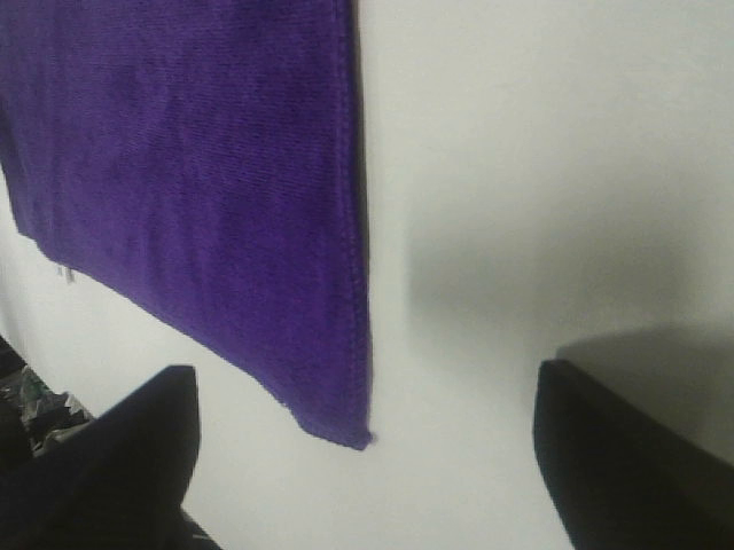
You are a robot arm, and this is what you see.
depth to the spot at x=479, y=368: 13 cm.
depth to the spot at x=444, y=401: 14 cm.
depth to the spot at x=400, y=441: 16 cm.
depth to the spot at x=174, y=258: 23 cm.
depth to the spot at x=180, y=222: 22 cm.
